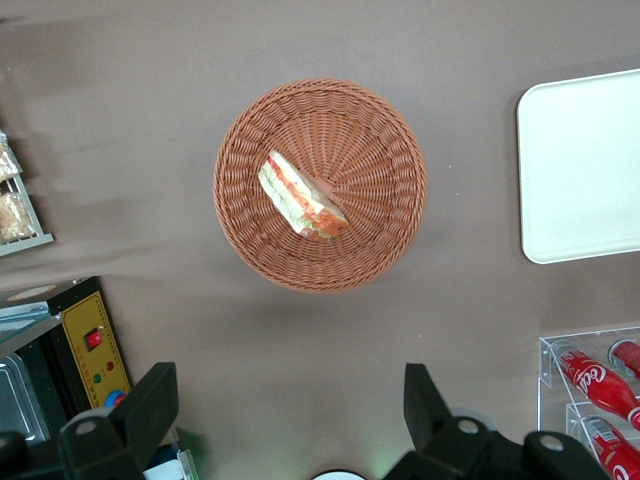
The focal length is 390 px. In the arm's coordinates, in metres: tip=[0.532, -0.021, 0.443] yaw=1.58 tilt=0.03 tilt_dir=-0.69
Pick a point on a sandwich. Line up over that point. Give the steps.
Sandwich: pixel (300, 195)
Spot straight below the gripper: (319, 224)
Offset right in the picture ≈ -0.021 m
Offset up in the picture ≈ 0.051 m
Picture right, in the arm's axes = (cos(yaw), sin(yaw)) = (cos(1.58), sin(1.58)) = (-0.009, 1.000)
Picture up, in the arm's axes = (-sin(yaw), cos(yaw)) = (-1.000, -0.009)
Move = offset right × picture right + offset up × picture up = -0.021 × (-0.009, 1.000) + 0.051 × (-1.000, -0.009) = (-0.051, -0.021) m
Target = tip + move = (0.532, -0.021) + (-0.051, -0.021) = (0.481, -0.042) m
Length of the move = √((-0.051)² + (-0.021)²) = 0.055 m
Lined up to begin with (within 0.02 m)? 0.055 ≥ 0.02, so no
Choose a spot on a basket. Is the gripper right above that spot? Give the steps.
Basket: pixel (390, 150)
Spot straight below the gripper: (319, 224)
Offset right in the picture ≈ 0.103 m
Offset up in the picture ≈ 0.109 m
Picture right, in the arm's axes = (cos(yaw), sin(yaw)) = (cos(1.58), sin(1.58)) = (-0.009, 1.000)
Picture up, in the arm's axes = (-sin(yaw), cos(yaw)) = (-1.000, -0.009)
Move = offset right × picture right + offset up × picture up = 0.103 × (-0.009, 1.000) + 0.109 × (-1.000, -0.009) = (-0.110, 0.102) m
Target = tip + move = (0.532, -0.021) + (-0.110, 0.102) = (0.422, 0.081) m
Length of the move = √((-0.110)² + 0.102²) = 0.150 m
Lined up (within 0.02 m)? 0.150 ≥ 0.02, so no
